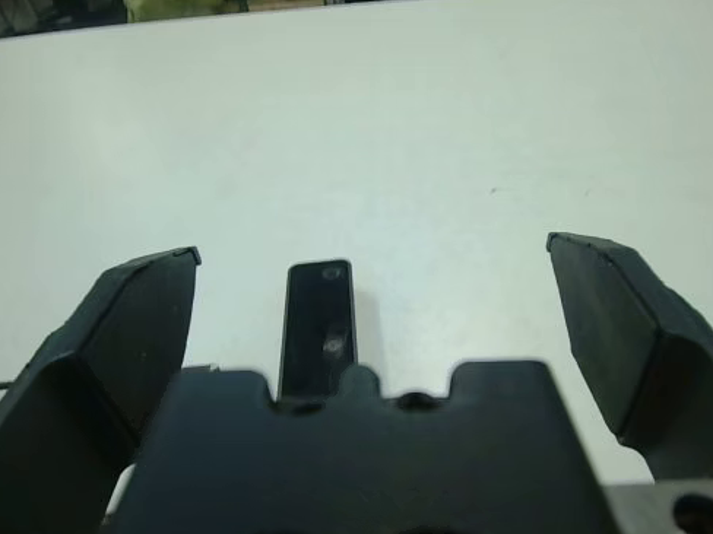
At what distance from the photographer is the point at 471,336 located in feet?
0.568

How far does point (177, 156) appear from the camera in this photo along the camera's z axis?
302mm

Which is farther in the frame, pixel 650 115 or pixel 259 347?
pixel 650 115

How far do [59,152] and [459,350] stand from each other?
32.2cm

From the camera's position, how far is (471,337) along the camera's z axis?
0.173 metres

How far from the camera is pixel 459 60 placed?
1.242 ft

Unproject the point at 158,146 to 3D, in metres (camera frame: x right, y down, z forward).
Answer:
(-0.141, -0.086, 0.315)

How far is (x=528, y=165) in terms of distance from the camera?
0.255 m

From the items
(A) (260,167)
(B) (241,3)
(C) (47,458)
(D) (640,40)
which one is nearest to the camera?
(C) (47,458)

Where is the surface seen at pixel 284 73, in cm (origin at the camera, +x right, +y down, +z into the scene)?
(-6.4, -17.3, 39.1)

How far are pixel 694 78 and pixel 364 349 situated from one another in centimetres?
33.8

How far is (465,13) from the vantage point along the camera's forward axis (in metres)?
0.468

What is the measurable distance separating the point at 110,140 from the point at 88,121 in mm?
49

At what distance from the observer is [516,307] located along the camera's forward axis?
0.596ft

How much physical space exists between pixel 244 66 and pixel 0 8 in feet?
14.544

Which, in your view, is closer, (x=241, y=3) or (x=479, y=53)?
(x=479, y=53)

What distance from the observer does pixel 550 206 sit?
0.226 meters

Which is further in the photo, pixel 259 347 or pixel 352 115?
pixel 352 115

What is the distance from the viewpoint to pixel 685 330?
0.071m

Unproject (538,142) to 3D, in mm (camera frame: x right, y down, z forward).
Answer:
(116, -79, 272)

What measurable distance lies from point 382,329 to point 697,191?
7.37 inches

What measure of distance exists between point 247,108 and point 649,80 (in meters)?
0.309

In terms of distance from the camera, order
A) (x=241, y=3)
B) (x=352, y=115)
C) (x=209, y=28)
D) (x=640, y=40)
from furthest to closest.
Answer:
(x=241, y=3)
(x=209, y=28)
(x=640, y=40)
(x=352, y=115)
